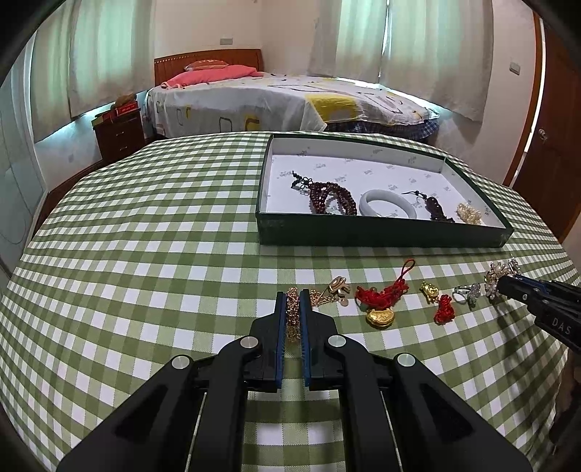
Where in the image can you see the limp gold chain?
[292,316]

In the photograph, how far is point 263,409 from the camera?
0.102 meters

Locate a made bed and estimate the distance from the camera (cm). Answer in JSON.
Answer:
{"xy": [291, 102], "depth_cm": 52.7}

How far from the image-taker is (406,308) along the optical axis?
0.155m

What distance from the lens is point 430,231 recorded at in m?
0.186

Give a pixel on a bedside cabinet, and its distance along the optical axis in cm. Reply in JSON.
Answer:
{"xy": [118, 133], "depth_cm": 129.1}

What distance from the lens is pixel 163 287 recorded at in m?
0.156

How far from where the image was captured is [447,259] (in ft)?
0.642

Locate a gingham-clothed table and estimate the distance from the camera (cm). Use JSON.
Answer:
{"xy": [145, 254], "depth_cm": 17.9}

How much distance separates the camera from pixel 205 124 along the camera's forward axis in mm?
874

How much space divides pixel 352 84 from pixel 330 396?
189.4 centimetres

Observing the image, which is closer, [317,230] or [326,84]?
[317,230]

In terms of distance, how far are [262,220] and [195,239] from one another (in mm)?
73

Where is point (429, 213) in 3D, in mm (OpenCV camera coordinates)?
(176, -39, 251)

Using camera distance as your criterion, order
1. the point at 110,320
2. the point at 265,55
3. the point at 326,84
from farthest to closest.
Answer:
the point at 265,55, the point at 326,84, the point at 110,320

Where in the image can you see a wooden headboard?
[176,66]

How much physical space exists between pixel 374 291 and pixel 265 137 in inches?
14.70

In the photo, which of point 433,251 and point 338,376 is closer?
point 338,376

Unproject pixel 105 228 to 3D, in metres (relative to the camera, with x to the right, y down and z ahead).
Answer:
(-0.233, -0.018, 0.201)

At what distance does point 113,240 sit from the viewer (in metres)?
0.187

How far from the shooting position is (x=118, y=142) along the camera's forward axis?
4.412 feet

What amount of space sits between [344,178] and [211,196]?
6.86 inches
